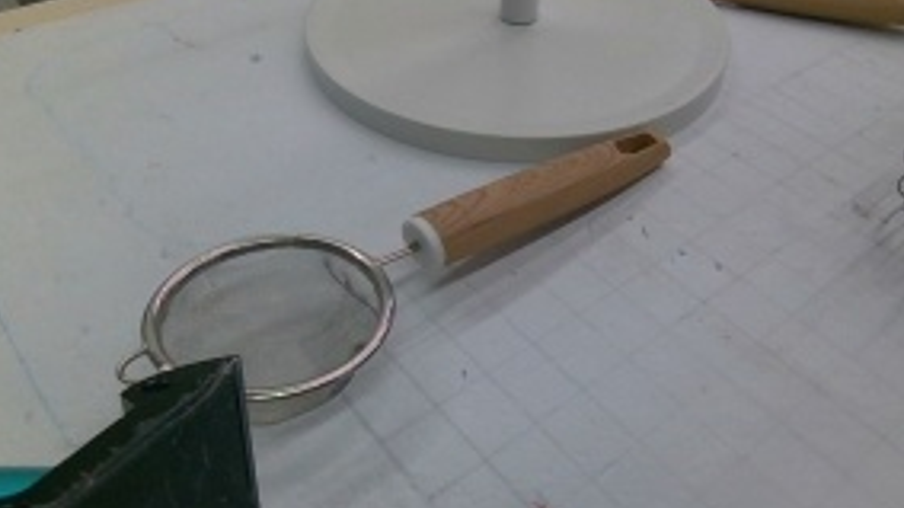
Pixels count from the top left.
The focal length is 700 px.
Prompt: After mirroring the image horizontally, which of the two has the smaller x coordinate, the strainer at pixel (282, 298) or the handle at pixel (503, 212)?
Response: The handle

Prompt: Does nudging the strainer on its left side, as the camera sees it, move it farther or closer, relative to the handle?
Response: Closer

